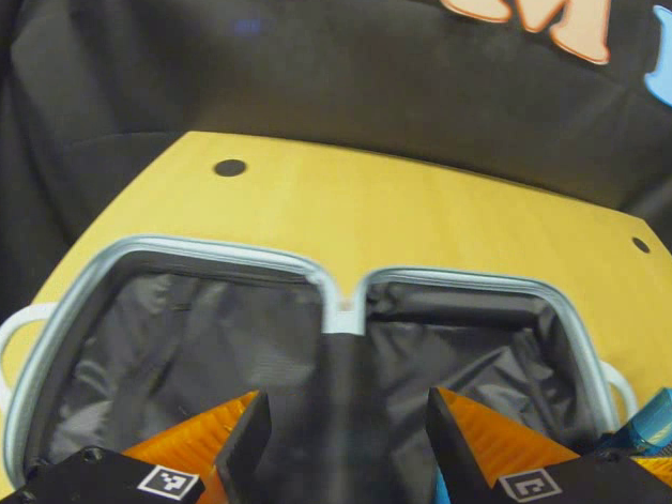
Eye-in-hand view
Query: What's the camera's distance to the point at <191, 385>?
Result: Approximately 21.7 cm.
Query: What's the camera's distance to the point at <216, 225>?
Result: Approximately 40.1 cm.
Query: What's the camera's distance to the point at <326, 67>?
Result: Approximately 45.6 cm.
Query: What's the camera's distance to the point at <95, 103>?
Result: Approximately 47.2 cm.
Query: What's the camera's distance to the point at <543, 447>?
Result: Approximately 7.5 cm.
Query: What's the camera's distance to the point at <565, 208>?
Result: Approximately 58.4 cm.
